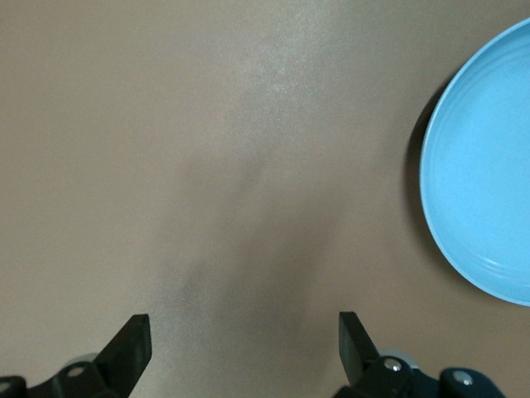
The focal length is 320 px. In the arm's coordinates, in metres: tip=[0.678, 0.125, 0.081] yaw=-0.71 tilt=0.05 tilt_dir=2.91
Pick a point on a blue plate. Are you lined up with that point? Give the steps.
Blue plate: pixel (475, 152)
Spot straight below the gripper: (256, 263)
Error right in the picture: about 0.160 m
Error up in the picture: about 0.082 m
Picture right, in the arm's axes = (cos(yaw), sin(yaw)) = (cos(-0.71), sin(-0.71)) = (0.758, -0.652)
Picture up, in the arm's axes = (-sin(yaw), cos(yaw)) = (0.652, 0.758)
Move = error right * picture right + error up * picture up = 0.160 * (0.758, -0.652) + 0.082 * (0.652, 0.758) = (0.175, -0.042) m
Goal = tip + move = (0.678, 0.125) + (0.175, -0.042) = (0.853, 0.083) m
Distance to move = sqrt(0.175^2 + (-0.042)^2) = 0.180 m
Lined up (within 0.02 m)? 0.180 >= 0.02, so no
